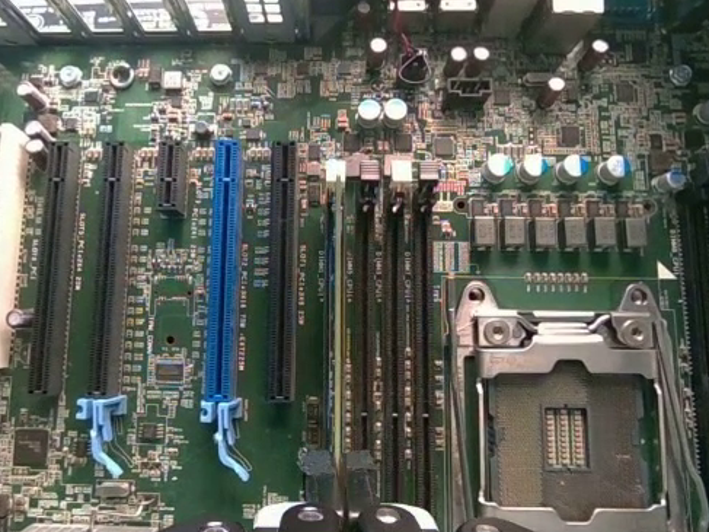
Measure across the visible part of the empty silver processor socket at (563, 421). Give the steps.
True span ≈ 7.1 cm
Edge pixels: (466, 421), (683, 421)
Span in pixels = 683 - 466 = 217 px
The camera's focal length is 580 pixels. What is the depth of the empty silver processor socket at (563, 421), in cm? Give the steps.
Depth = focal length * true span / span in pixels = 580 * 7.1 / 217 = 19.0 cm
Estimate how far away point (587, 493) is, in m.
0.187
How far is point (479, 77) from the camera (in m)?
0.203
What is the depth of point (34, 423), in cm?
20.1
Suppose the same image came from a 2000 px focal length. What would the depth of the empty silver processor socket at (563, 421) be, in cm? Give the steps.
Depth = focal length * true span / span in pixels = 2000 * 7.1 / 217 = 65.4 cm
